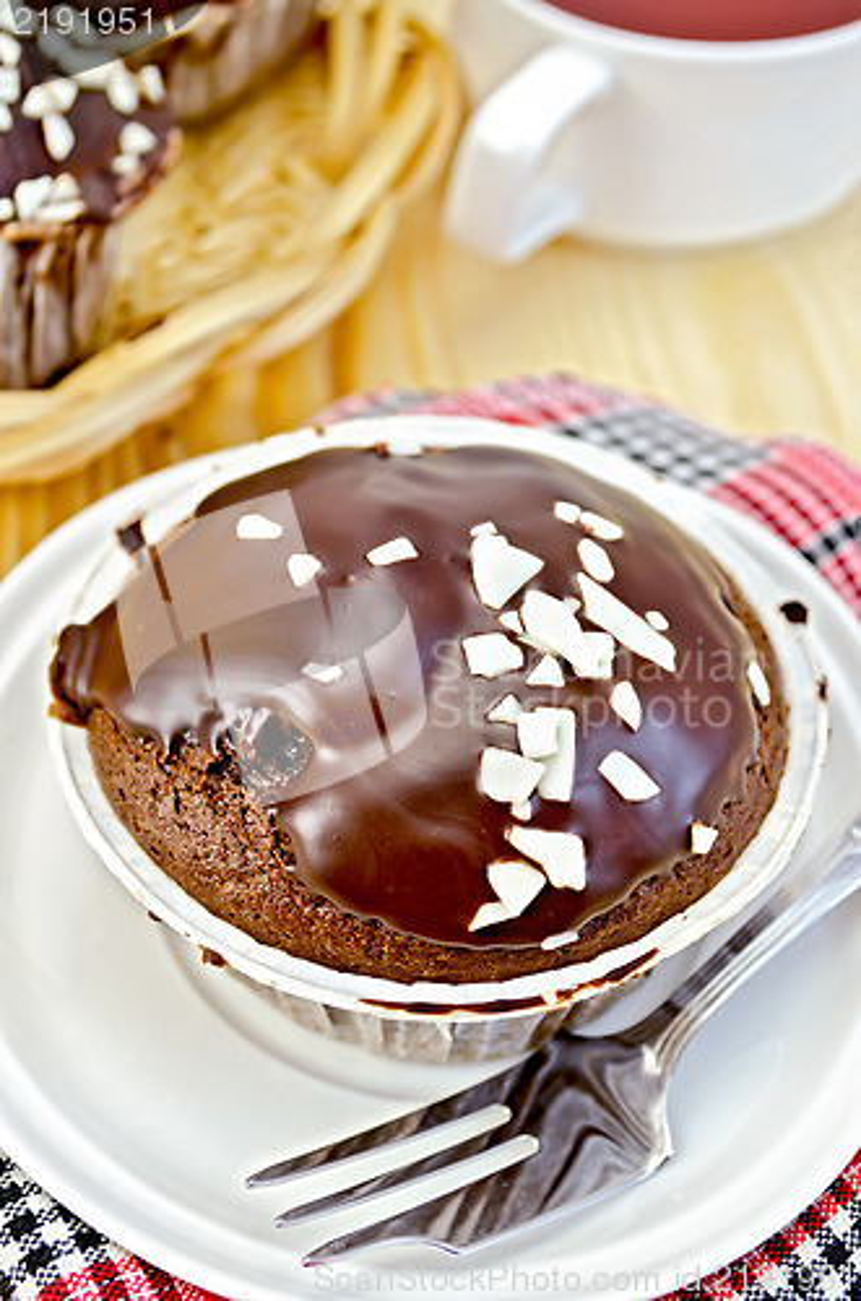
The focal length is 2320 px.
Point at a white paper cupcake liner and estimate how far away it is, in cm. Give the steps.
Position in the image: (485, 1000)
Opposite edges: (120, 880), (818, 698)
Size in pixels = sqrt((818 - 120)^2 + (880 - 698)^2) = 721 px
Real size: about 7.6 cm
Depth = focal length * real size / size in pixels = 2320 * 7.6 / 721 = 24.5 cm
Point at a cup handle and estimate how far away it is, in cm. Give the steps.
Position in the image: (518, 154)
Opposite edges: (479, 251), (568, 48)
Size in pixels = sqrt((568 - 479)^2 + (251 - 48)^2) = 222 px
Real size: about 3.1 cm
Depth = focal length * real size / size in pixels = 2320 * 3.1 / 222 = 32.4 cm
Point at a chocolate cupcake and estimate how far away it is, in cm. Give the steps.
Position in the image: (438, 724)
Opposite edges: (58, 657), (807, 781)
Size in pixels = sqrt((807 - 58)^2 + (781 - 657)^2) = 759 px
Real size: about 7.8 cm
Depth = focal length * real size / size in pixels = 2320 * 7.8 / 759 = 23.8 cm
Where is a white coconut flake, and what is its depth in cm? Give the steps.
Position in the image: (625, 625)
Opposite edges: (578, 581), (675, 667)
Size in pixels = sqrt((675 - 578)^2 + (667 - 581)^2) = 130 px
Real size: about 1.4 cm
Depth = focal length * real size / size in pixels = 2320 * 1.4 / 130 = 25.0 cm
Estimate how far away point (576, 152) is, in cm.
34.3
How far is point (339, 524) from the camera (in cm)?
24.8
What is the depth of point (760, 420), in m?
0.354
